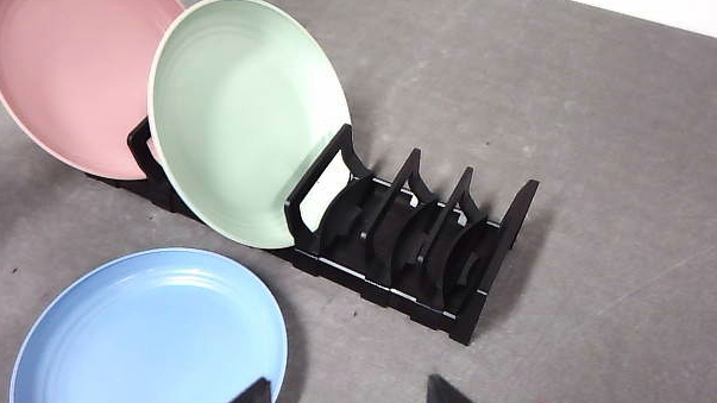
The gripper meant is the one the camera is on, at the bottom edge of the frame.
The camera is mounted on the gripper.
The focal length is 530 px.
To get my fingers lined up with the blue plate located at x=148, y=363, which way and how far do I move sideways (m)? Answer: 0.154 left
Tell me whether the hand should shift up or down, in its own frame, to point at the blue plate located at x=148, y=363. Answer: down
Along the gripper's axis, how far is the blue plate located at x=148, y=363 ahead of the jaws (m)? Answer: 0.257
